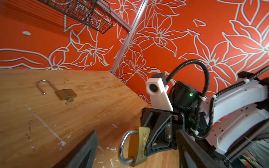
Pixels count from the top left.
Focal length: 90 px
Operator: For alignment with the small key seen at (69, 100), is a rightward move of the end effector required? Return a boolean.
Robot: False
Operator: how far forward must the claw go to be level with the small key seen at (69, 100)
Robot: 24.0 cm.
